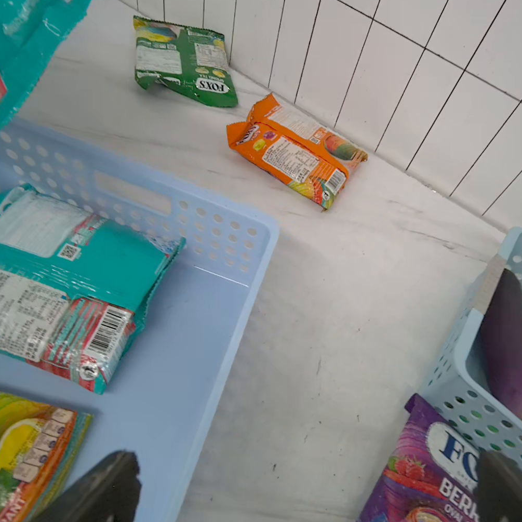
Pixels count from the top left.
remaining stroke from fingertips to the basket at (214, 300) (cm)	21
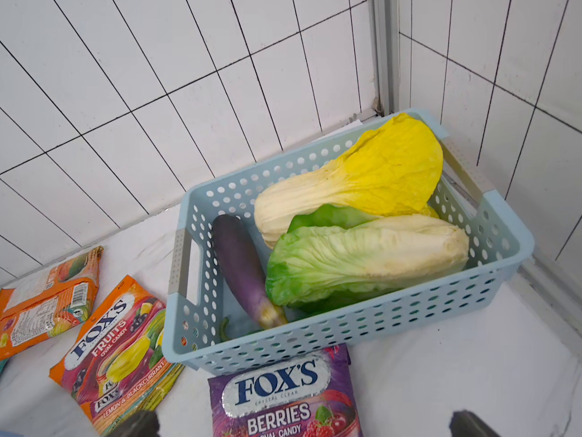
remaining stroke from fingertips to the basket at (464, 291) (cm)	14
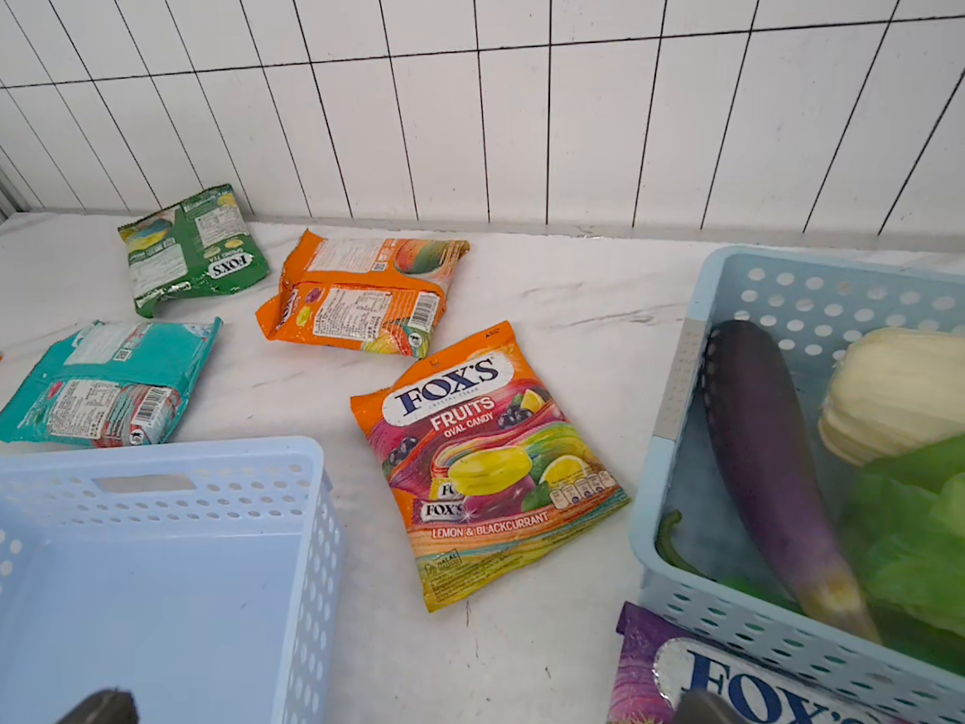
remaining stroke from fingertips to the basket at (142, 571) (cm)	23
